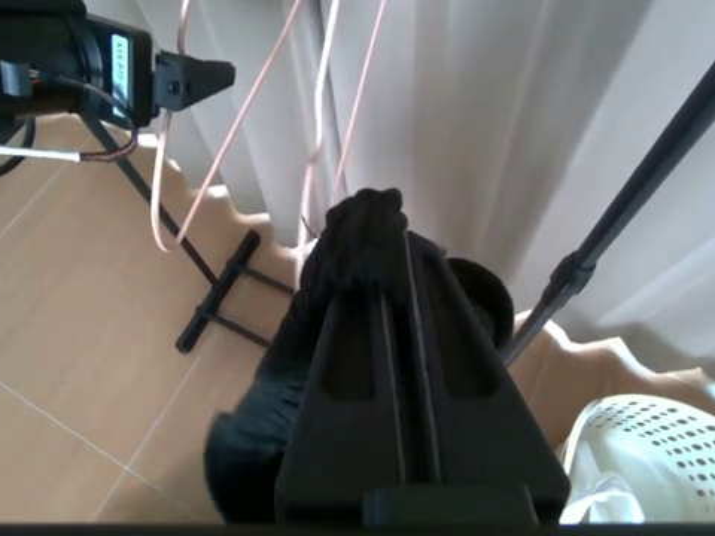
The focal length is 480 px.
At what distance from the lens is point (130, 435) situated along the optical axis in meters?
1.22

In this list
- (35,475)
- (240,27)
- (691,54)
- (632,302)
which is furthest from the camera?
(35,475)

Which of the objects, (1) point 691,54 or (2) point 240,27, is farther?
(2) point 240,27

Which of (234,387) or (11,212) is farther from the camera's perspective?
(11,212)

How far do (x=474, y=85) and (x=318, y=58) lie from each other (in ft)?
0.80

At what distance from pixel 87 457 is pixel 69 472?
0.167 ft

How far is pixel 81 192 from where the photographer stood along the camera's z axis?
5.254ft

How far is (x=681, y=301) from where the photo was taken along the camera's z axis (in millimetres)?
917

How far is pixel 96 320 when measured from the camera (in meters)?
1.38

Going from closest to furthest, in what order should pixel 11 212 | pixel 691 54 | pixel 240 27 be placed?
pixel 691 54 < pixel 240 27 < pixel 11 212

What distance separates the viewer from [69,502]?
1155 millimetres

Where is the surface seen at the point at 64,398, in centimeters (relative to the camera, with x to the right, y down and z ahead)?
(-77.8, 34.7, 127.4)

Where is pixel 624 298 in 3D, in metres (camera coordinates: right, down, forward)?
(0.544, 0.062, 0.982)

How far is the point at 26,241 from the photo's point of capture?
1511 millimetres

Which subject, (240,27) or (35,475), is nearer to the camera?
(240,27)

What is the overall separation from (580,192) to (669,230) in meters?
0.15

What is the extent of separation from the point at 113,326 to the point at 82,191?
537 millimetres

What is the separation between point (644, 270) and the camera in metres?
0.88

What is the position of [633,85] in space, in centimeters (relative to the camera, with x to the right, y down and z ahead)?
(33.4, -22.0, 58.1)

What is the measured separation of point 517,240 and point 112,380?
1.09 meters

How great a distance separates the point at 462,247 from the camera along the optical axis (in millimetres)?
1154

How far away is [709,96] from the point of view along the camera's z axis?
252 millimetres

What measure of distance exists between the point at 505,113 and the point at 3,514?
1429 mm
